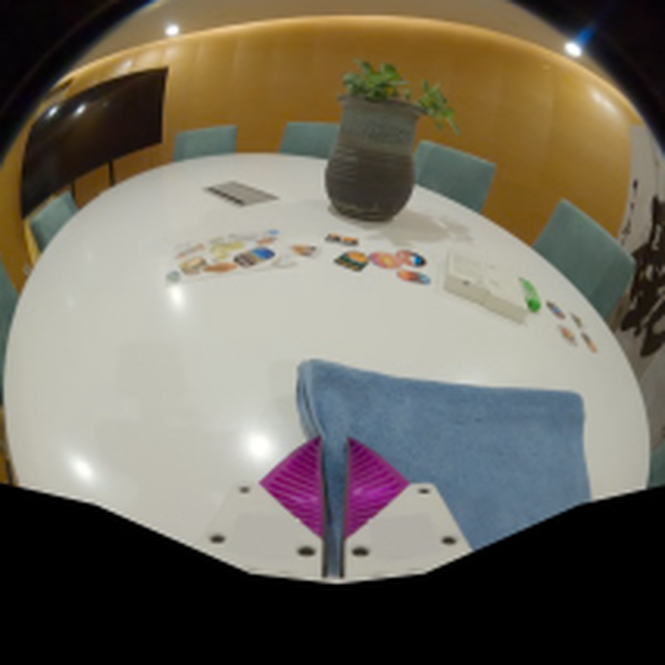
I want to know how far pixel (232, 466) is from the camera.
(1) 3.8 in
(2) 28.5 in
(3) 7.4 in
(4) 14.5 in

(3)

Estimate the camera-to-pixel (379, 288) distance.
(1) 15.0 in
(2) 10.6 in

(1)

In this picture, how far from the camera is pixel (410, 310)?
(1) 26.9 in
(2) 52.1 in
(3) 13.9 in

(3)

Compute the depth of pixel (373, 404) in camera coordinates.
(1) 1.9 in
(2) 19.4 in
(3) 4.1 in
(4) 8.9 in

(4)

